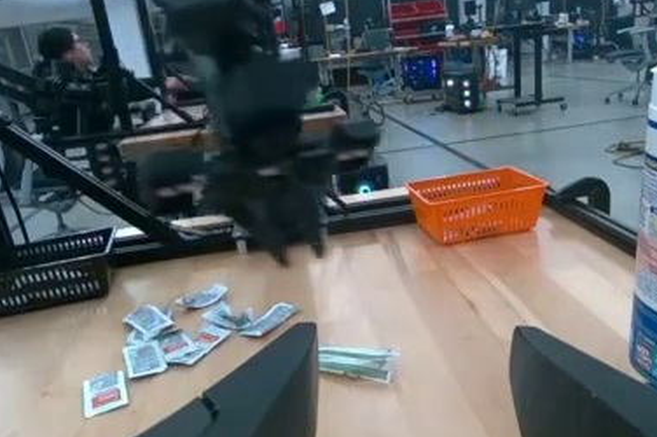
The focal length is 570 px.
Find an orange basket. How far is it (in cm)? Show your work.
Location: (474, 205)
Opposite edges: (417, 215), (545, 195)
Size in the image = √((545 − 417)² + (215 − 195)²) = 130 px
Physical size ≈ 15.7 cm
Distance from the camera = focal length × physical size / size in the image = 570 × 15.7 / 130 = 68.8 cm
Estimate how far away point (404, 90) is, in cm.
465.1
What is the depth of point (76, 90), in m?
2.26
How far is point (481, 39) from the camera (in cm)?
456.4
